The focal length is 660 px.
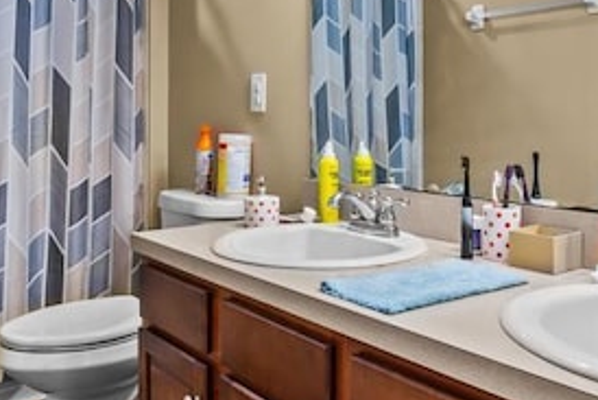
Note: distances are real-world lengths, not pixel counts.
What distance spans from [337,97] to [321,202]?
31cm

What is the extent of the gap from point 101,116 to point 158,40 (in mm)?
376

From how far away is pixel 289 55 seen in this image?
2009 mm

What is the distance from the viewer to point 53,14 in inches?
93.1

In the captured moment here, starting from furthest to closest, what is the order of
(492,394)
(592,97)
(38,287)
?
1. (38,287)
2. (592,97)
3. (492,394)

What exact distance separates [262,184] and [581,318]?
1225 mm

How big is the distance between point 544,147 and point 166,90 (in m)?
1.60

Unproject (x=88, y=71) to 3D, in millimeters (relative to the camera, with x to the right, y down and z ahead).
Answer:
(-803, -494, 2447)

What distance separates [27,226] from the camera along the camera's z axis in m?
2.40

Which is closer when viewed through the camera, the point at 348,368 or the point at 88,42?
the point at 348,368

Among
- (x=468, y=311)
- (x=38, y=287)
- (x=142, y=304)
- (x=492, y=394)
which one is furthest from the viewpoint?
(x=38, y=287)

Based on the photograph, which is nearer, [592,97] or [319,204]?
[592,97]

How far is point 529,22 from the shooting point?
1384 millimetres

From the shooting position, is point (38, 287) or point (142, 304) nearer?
point (142, 304)

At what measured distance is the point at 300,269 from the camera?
1.24m

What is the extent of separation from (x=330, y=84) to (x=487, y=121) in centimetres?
55

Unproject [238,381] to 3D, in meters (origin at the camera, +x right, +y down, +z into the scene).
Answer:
(-0.12, 0.34, 1.28)

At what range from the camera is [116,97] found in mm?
2524

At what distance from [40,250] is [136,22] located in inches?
37.3

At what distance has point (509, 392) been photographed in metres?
0.79

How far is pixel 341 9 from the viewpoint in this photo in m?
1.82

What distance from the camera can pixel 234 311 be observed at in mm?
1281

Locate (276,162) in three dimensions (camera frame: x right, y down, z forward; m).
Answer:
(-0.08, -0.13, 2.11)
